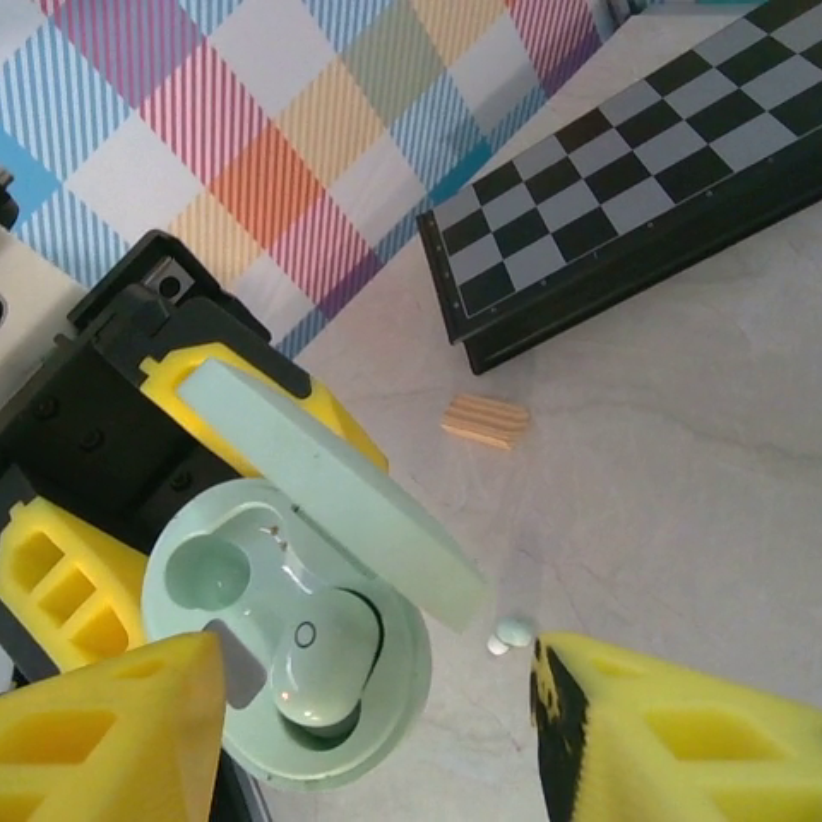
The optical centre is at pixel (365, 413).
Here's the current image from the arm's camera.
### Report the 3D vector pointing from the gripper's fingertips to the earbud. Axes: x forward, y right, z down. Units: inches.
0.5, -0.3, 0.1

